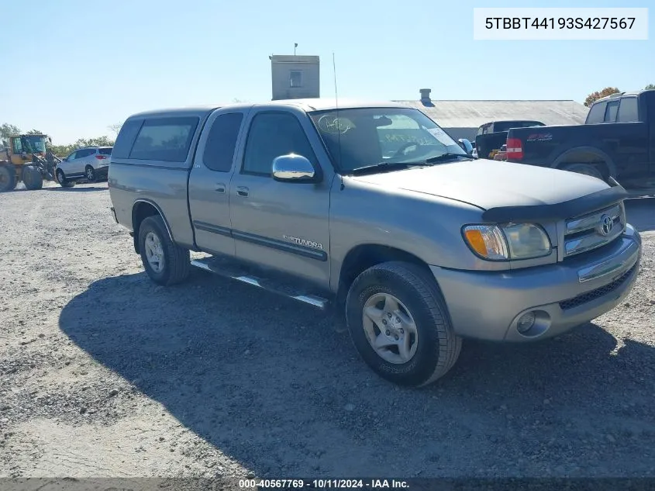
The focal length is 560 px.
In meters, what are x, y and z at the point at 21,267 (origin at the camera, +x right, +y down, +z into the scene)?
(-4.26, 0.30, 7.78)

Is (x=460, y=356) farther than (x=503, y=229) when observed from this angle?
Yes

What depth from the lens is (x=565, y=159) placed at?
9.07 metres

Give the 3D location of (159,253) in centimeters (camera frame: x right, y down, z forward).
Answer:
(-191, 9, 635)

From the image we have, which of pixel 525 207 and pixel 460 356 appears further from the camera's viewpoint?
pixel 460 356

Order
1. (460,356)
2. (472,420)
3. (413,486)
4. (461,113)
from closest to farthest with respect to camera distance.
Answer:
(413,486), (472,420), (460,356), (461,113)

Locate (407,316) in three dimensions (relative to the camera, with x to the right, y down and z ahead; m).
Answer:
(0.52, 0.47, 3.66)

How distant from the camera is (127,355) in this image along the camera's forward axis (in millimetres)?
4598

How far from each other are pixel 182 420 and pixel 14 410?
1.23 metres

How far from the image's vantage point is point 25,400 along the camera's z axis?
12.9ft

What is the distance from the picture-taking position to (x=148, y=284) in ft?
21.8

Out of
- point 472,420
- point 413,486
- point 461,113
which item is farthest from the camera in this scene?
point 461,113

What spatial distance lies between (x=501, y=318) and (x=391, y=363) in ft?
2.95

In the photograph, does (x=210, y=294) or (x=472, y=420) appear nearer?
(x=472, y=420)

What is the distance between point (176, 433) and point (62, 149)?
5622 centimetres

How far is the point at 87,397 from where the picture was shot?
3932 mm

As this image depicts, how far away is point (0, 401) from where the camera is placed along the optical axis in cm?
393

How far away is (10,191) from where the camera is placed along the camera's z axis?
22.5 m

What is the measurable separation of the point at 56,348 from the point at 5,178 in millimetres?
21934

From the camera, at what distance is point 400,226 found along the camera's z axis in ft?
11.6

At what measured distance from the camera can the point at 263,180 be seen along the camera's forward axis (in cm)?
466

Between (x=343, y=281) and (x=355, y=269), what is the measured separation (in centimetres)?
12

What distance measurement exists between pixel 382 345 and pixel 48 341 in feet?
10.2
